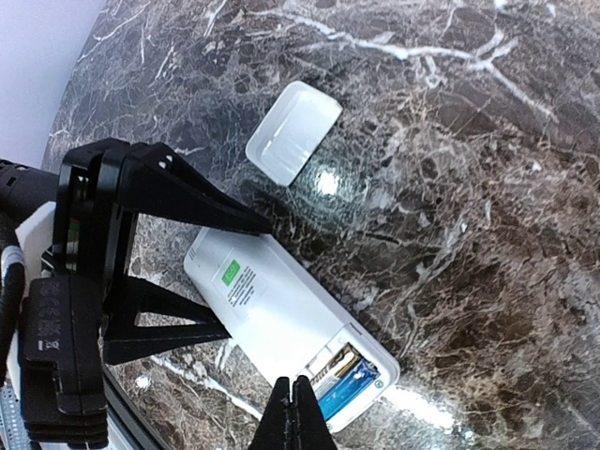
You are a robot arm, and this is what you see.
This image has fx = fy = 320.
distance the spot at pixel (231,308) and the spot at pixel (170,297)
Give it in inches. Around 1.8in, point to point.
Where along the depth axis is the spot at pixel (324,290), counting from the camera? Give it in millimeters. About 162mm from the camera.
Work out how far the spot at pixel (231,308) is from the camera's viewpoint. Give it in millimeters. Its depth is about 170mm.
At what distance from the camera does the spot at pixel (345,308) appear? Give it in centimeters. Roughly 15.5cm from the viewpoint.
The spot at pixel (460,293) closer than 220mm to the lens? Yes.
